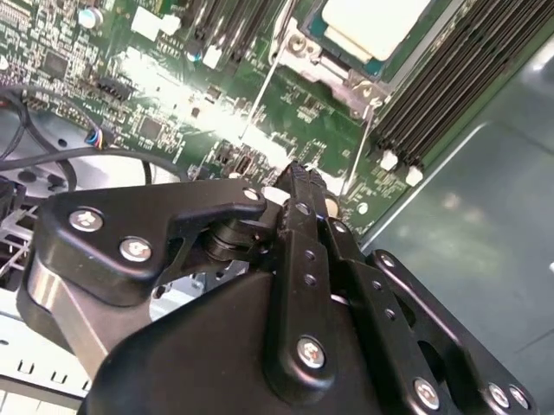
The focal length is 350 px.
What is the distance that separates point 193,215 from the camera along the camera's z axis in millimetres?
91

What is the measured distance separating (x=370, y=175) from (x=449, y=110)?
0.060m

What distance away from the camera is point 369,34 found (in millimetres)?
172

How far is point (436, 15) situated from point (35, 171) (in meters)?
0.269

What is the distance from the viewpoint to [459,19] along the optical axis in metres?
0.176

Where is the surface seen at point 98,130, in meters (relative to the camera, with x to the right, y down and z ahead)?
(-0.098, -0.042, 0.189)

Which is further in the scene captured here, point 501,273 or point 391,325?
point 501,273

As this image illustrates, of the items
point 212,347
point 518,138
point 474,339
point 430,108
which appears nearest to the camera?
point 212,347

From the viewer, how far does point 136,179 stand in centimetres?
24.0

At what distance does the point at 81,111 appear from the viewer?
0.609ft

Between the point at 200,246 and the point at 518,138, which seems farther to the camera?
the point at 518,138

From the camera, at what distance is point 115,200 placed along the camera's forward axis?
0.260 feet

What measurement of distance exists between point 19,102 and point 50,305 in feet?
0.561

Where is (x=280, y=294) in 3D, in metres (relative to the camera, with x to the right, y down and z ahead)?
(0.001, 0.019, 0.075)

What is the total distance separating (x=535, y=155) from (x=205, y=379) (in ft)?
0.586

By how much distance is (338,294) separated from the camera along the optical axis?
10.0cm

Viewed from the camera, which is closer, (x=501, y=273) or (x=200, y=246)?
(x=200, y=246)

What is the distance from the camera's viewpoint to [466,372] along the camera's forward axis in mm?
85

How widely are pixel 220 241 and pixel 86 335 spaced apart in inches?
2.14

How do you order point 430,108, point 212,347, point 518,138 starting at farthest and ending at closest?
1. point 430,108
2. point 518,138
3. point 212,347

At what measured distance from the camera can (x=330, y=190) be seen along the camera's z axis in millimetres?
231

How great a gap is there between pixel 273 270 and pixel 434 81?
16.1 cm

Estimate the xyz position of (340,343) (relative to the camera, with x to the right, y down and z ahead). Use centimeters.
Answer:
(1.5, 3.1, 7.7)
